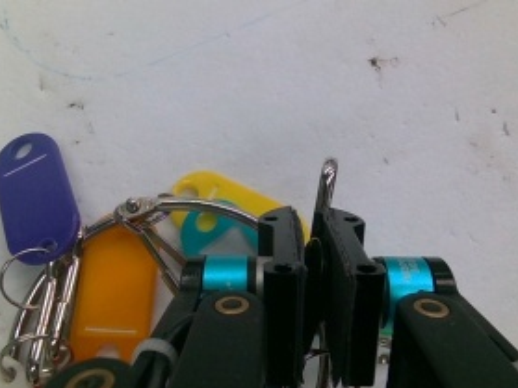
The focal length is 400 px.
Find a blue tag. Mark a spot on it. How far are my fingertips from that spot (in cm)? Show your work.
Where the fingertips would meet: pixel (303, 249), depth ~ 11.4 cm
Blue tag: pixel (41, 218), depth ~ 11.8 cm
Ahead = object depth - fingertip depth = 11.8 - 11.4 = 0.4 cm
Right of the fingertips ~ -7.7 cm
Down from the fingertips ~ -0.9 cm
Straight-line distance = sqrt(ahead**2 + right**2 + down**2) = sqrt(0.4**2 + (-7.7)**2 + (-0.9)**2) = 7.8 cm
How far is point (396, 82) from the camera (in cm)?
16.0
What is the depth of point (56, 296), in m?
0.114
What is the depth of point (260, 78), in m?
0.152
